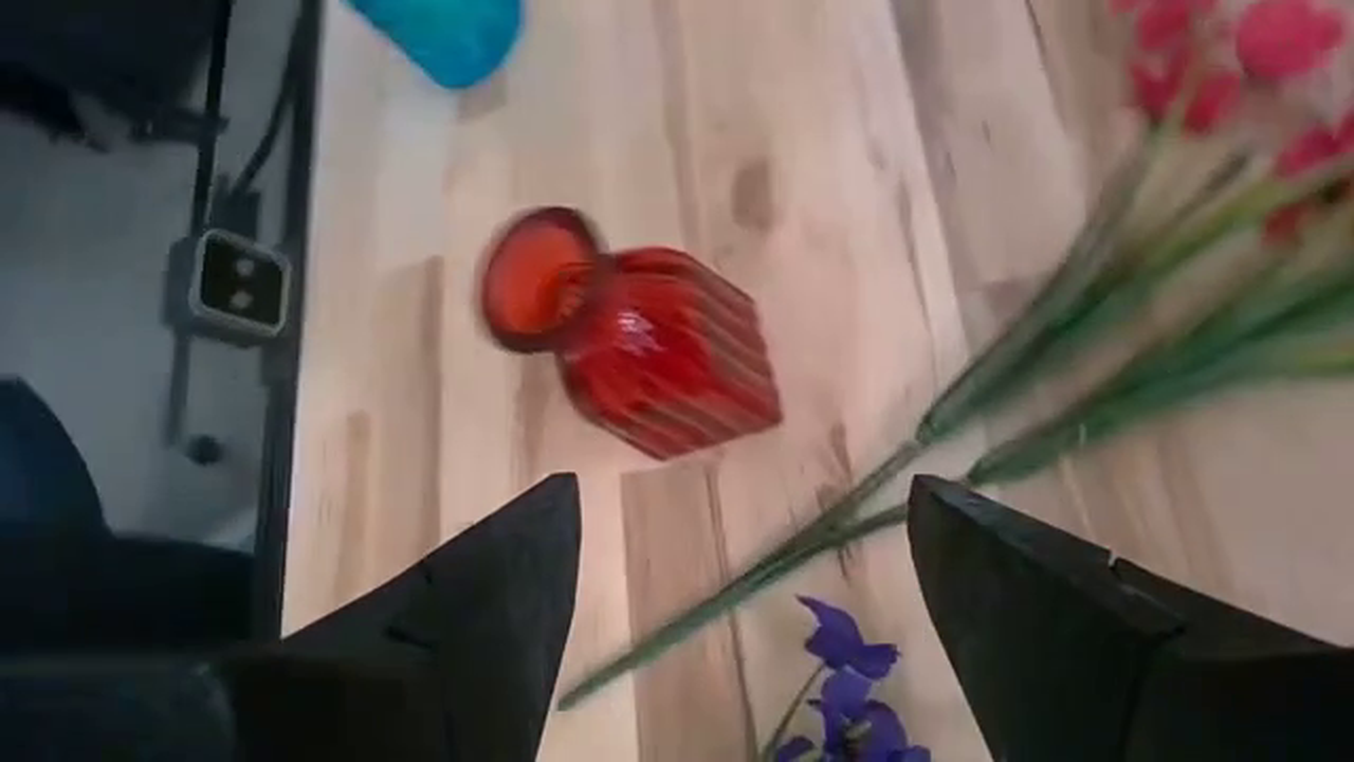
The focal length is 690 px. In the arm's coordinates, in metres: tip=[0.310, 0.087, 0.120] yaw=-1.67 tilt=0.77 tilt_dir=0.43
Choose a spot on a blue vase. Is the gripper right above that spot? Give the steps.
Blue vase: at (453, 32)
Where the gripper would land: (899, 546)
Offset right in the picture ≈ -0.178 m
Offset up in the picture ≈ 0.237 m
Picture right, in the arm's axes = (cos(yaw), sin(yaw)) = (cos(-1.67), sin(-1.67)) = (-0.099, -0.995)
Picture up, in the arm's axes = (-sin(yaw), cos(yaw)) = (0.995, -0.099)
Move = offset right × picture right + offset up × picture up = -0.178 × (-0.099, -0.995) + 0.237 × (0.995, -0.099) = (0.253, 0.154) m
New position = tip + move = (0.310, 0.087) + (0.253, 0.154) = (0.563, 0.241) m
Length of the move = √(0.253² + 0.154²) = 0.296 m
Lined up (within 0.02 m)? 0.296 ≥ 0.02, so no
